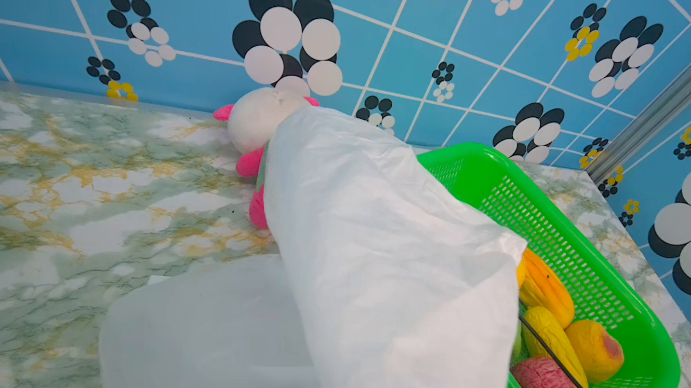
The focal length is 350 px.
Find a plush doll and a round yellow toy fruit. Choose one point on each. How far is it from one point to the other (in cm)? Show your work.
Plush doll: at (262, 110), depth ≈ 44.5 cm
Round yellow toy fruit: at (598, 349), depth ≈ 42.7 cm
Gap across the image ≈ 50.1 cm
Depth gap = 44.5 - 42.7 = 1.8 cm
Total distance = √(gap across the image² + depth gap²) = √(50.1² + 1.8²) = 50.1 cm
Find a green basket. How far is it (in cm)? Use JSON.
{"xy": [483, 179], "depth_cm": 53.2}
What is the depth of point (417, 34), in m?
0.52
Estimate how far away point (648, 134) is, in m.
0.73
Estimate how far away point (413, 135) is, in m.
0.66
